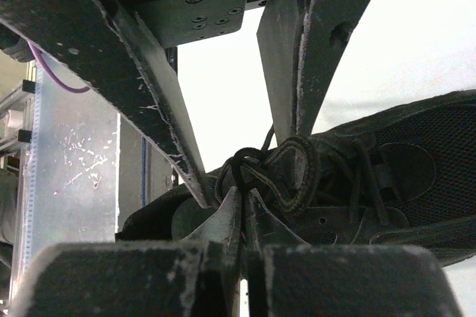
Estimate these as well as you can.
Compute the lateral displacement of the shoe at (408,175) from the center of the fingertips.
A. right 8.2 cm
B. left 8.2 cm

A

